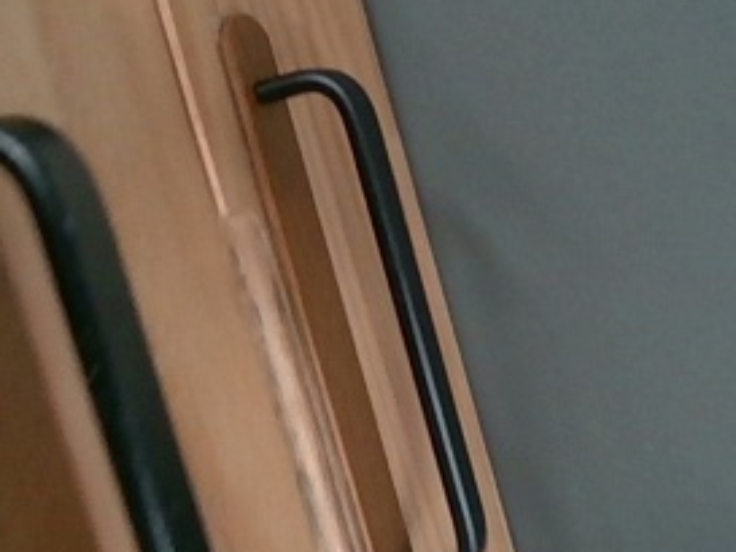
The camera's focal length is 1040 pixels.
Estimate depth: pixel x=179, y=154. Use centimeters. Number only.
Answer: 26.4
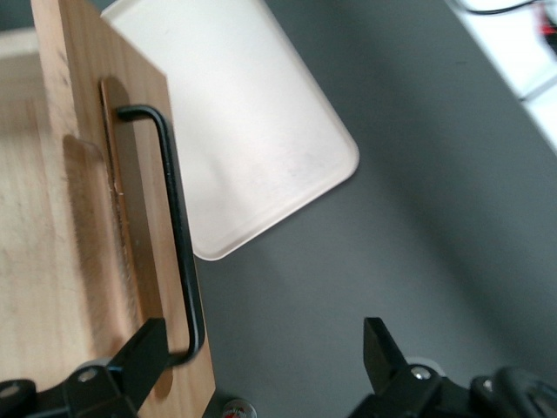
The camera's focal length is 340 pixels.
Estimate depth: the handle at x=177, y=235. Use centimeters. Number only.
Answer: 18.4
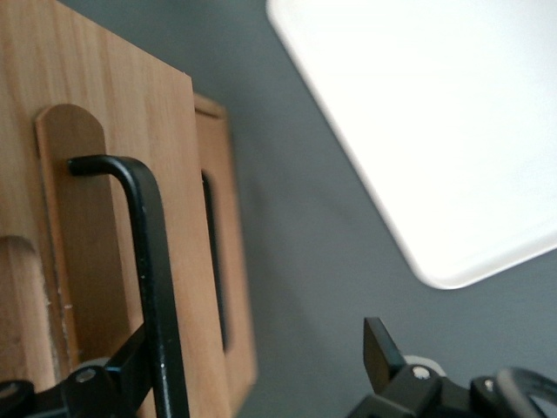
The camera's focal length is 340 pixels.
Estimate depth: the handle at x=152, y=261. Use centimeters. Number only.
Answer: 12.0
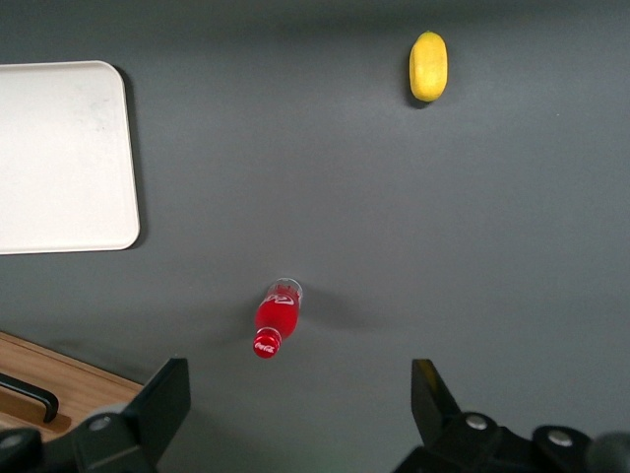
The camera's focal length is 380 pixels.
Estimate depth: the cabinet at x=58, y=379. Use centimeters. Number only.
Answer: 55.3
